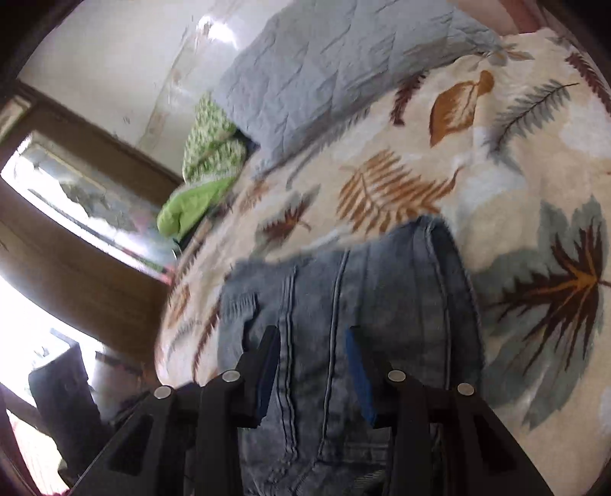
In camera coordinates, point (382, 379) has a depth of seven centimetres.
In camera coordinates, point (399, 221) has a depth of eighteen centimetres.
In camera coordinates, point (269, 250) has a depth of thirty-two centimetres.
In camera coordinates, point (196, 238) has a depth of sixty-seven centimetres.
In camera coordinates, point (159, 282) has a depth of one hundred centimetres.
In camera coordinates, point (214, 335) has a depth of thirty-three centimetres.
